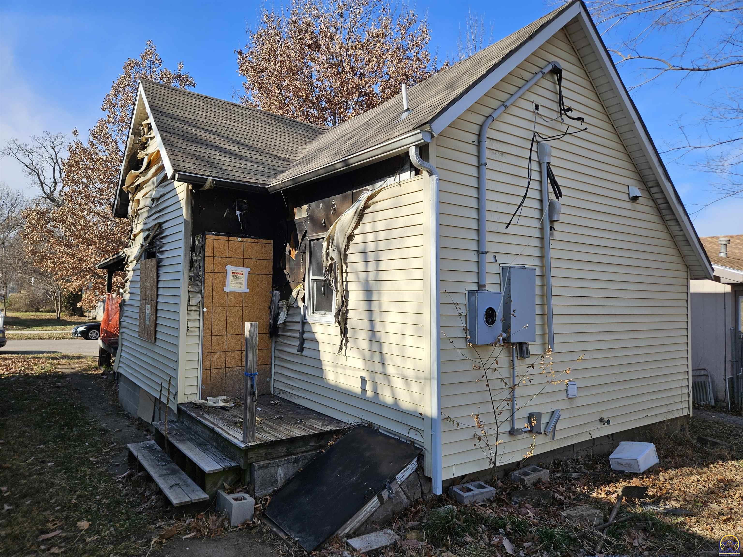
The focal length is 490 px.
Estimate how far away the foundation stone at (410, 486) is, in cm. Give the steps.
Edge pixels: (407, 477), (420, 497)
True span ≈ 20.9 cm
Apparent span = √((420 - 407)² + (497 - 477)²) = 24 px
Distance from the camera = focal length × true span / apparent span = 490 × 20.9 / 24 = 426.7 cm
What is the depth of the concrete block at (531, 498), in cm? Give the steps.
Edge pixels: (510, 496), (552, 499)
True span ≈ 36.4 cm
Apparent span = √((552 - 510)² + (499 - 496)²) = 42 px
Distance from the camera = focal length × true span / apparent span = 490 × 36.4 / 42 = 424.7 cm
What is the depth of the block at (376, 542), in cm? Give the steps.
Edge pixels: (352, 547), (396, 534)
True span ≈ 36.8 cm
Apparent span = √((396 - 352)² + (547 - 534)²) = 46 px
Distance from the camera = focal length × true span / apparent span = 490 × 36.8 / 46 = 392.0 cm
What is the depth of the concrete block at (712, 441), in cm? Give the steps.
Edge pixels: (696, 438), (727, 447)
True span ≈ 42.9 cm
Apparent span = √((727 - 696)² + (447 - 438)²) = 32 px
Distance from the camera = focal length × true span / apparent span = 490 × 42.9 / 32 = 656.9 cm
